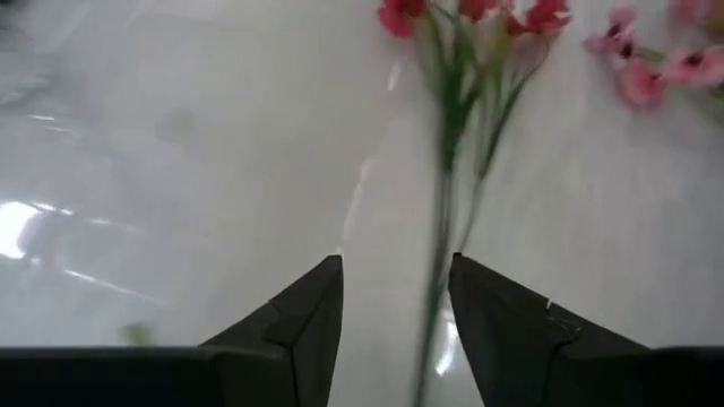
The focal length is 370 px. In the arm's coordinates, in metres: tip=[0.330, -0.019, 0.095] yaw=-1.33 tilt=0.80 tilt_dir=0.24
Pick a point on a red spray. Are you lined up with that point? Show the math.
Red spray: pixel (456, 88)
Where the gripper would land, going straight down: (384, 323)
Gap right in the picture ≈ 0.055 m
Gap up in the picture ≈ 0.165 m
Picture right, in the arm's axes = (cos(yaw), sin(yaw)) = (cos(-1.33), sin(-1.33)) = (0.238, -0.971)
Picture up, in the arm's axes = (-sin(yaw), cos(yaw)) = (0.971, 0.238)
Move = gap right * picture right + gap up * picture up = 0.055 * (0.238, -0.971) + 0.165 * (0.971, 0.238) = (0.173, -0.014) m
Goal = tip + move = (0.330, -0.019) + (0.173, -0.014) = (0.503, -0.033) m
Distance to move = sqrt(0.173^2 + (-0.014)^2) = 0.174 m
Lined up (within 0.02 m)? 0.174 >= 0.02, so no
